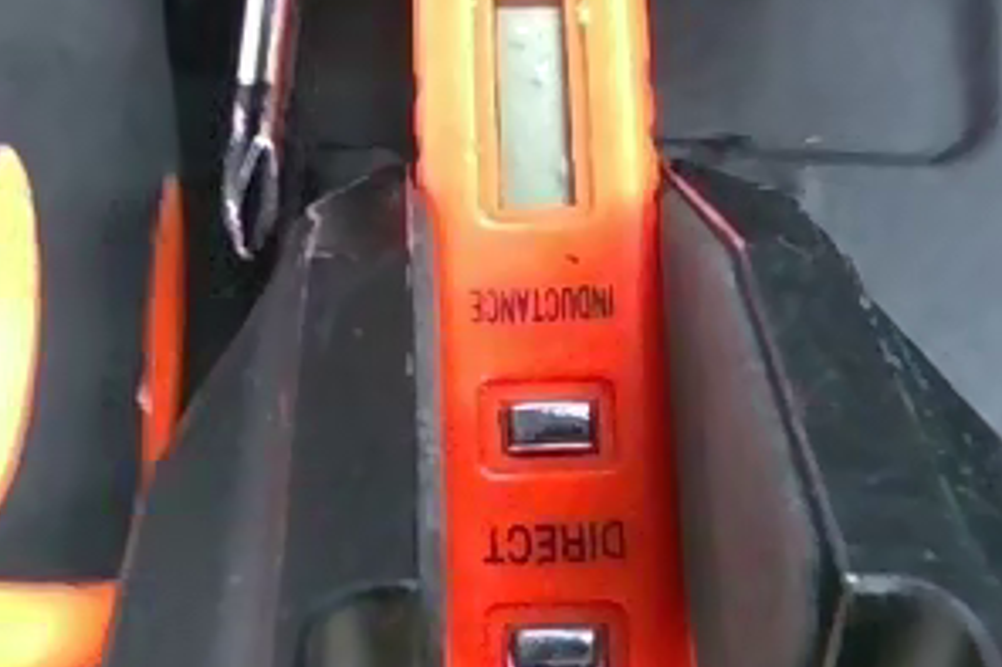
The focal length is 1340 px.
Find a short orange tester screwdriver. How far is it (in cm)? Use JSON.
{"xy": [567, 624], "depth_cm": 8.3}
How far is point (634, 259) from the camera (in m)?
0.089
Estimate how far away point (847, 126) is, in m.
0.112
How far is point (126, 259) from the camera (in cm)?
11.2
